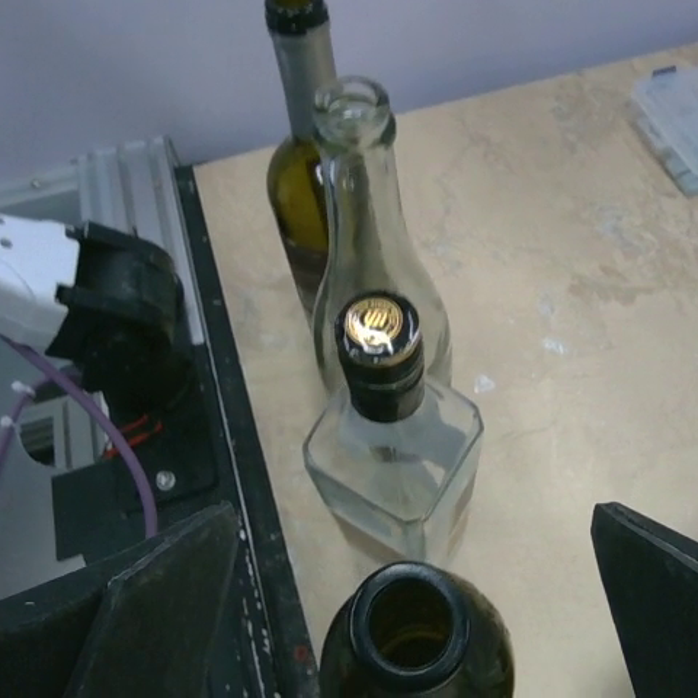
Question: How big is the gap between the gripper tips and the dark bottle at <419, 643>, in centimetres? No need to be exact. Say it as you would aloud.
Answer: four centimetres

